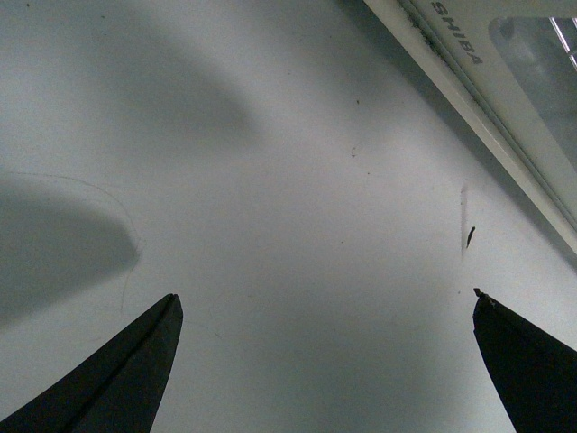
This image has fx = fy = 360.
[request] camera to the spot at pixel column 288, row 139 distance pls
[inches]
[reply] 5.5 in
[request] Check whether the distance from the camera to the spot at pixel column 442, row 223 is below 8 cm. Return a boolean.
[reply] False
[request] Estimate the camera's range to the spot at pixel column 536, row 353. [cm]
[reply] 7.7 cm
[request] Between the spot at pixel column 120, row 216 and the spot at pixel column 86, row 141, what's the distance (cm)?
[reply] 2.3 cm
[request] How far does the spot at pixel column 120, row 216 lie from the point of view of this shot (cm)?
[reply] 10.7 cm
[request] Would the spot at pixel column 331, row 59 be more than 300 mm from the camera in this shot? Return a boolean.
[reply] False
